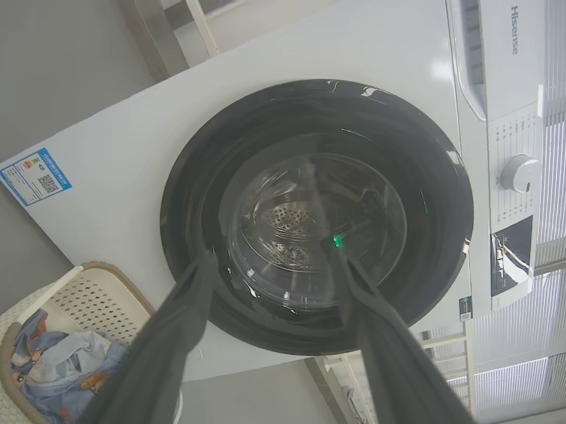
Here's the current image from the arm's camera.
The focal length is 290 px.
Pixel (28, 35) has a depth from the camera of 63.3cm.
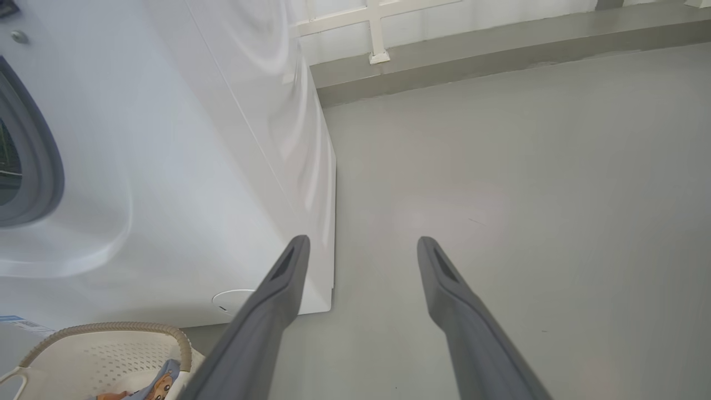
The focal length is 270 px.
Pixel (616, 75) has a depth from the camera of 77.9cm.
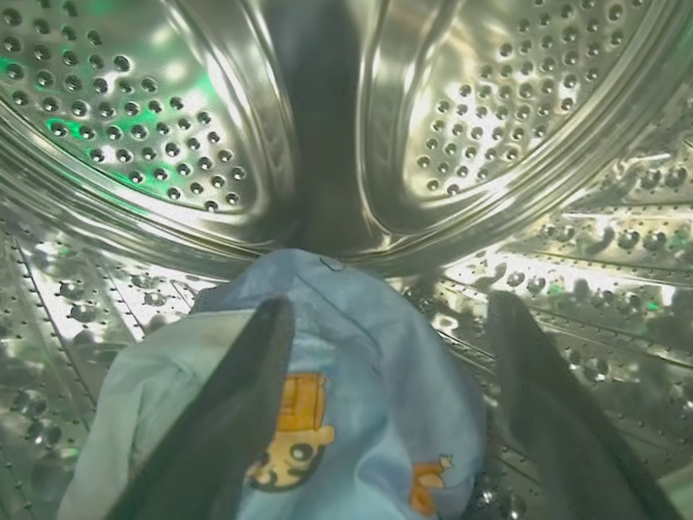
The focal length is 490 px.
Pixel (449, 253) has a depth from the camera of 37.2cm.
